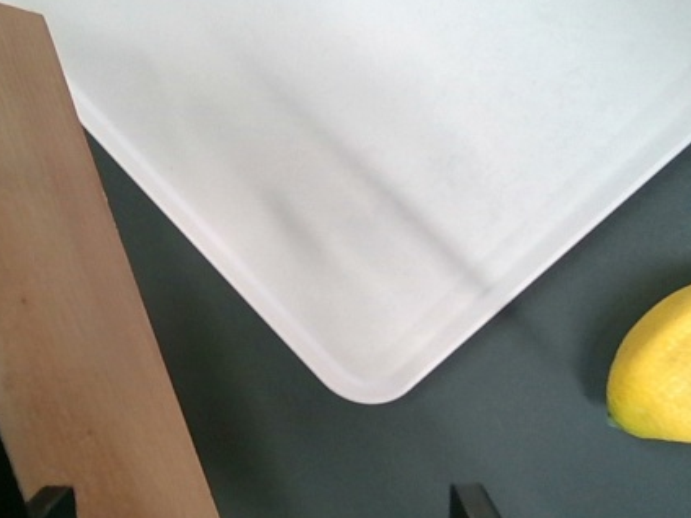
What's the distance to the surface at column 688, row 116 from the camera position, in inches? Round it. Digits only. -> 11
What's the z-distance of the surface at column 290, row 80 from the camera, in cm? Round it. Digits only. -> 34
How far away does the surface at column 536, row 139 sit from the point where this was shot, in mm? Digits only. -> 307
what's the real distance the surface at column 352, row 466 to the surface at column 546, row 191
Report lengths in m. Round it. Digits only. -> 0.19
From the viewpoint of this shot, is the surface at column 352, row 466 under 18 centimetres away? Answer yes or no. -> No
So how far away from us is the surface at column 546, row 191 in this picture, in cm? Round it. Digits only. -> 31
